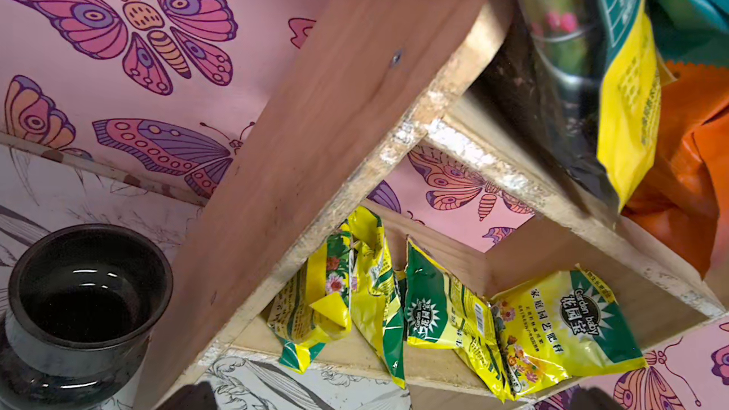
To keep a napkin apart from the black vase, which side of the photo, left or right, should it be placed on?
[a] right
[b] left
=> a
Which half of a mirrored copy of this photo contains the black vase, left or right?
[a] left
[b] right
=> b
